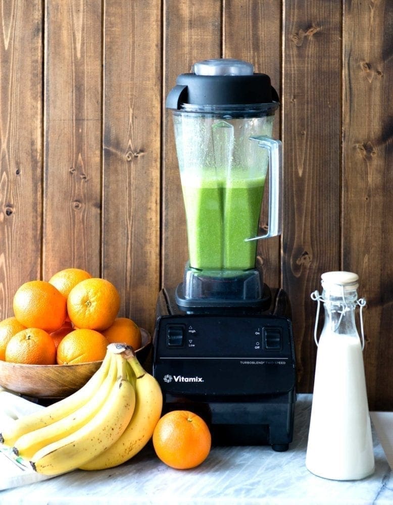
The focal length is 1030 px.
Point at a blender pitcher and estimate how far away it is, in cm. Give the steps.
Position in the image: (225, 176)
Edges: (225, 59), (225, 303)
Span in pixels = 303 - 59 = 244 px
Actual span ≈ 33.2 cm
Distance = focal length * actual span / span in pixels = 1030 * 33.2 / 244 = 140.1 cm
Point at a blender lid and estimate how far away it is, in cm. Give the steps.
Position in the image: (222, 87)
Edges: (169, 91), (273, 87)
Span in pixels = sqrt((273 - 169)^2 + (91 - 87)^2) = 104 px
Actual span ≈ 13.5 cm
Distance = focal length * actual span / span in pixels = 1030 * 13.5 / 104 = 133.7 cm
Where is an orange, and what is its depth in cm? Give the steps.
Position in the image: (182, 439)
Edges: (163, 415), (200, 463)
Span in pixels = sqrt((200 - 163)^2 + (463 - 415)^2) = 61 px
Actual span ≈ 7.6 cm
Distance = focal length * actual span / span in pixels = 1030 * 7.6 / 61 = 128.3 cm
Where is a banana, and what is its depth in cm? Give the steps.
Position in the image: (138, 419)
Edges: (116, 465), (148, 373)
Span in pixels = sqrt((148 - 116)^2 + (465 - 373)^2) = 97 px
Actual span ≈ 12.4 cm
Distance = focal length * actual span / span in pixels = 1030 * 12.4 / 97 = 131.7 cm
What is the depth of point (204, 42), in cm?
156.7
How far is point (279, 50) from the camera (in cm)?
156.6
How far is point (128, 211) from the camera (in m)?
1.61
